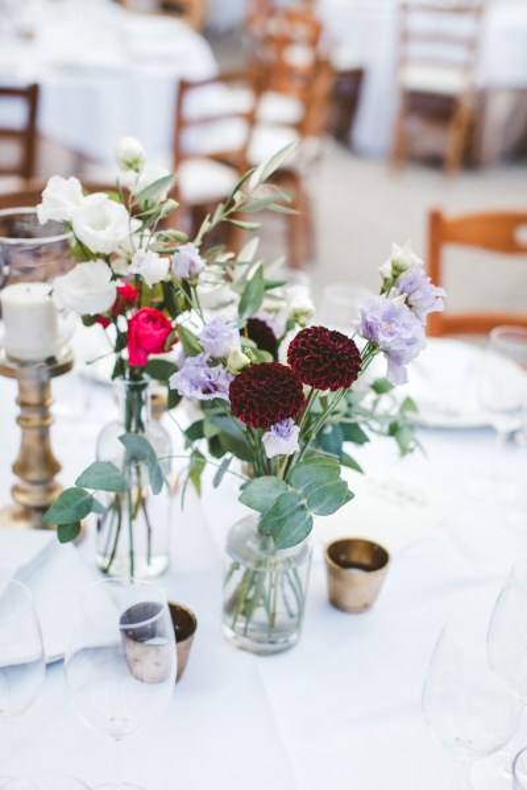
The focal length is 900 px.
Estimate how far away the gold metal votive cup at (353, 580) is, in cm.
100.9
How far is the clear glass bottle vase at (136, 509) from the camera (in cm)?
101.3
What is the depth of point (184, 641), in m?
0.882
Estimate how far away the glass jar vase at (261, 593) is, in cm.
92.1
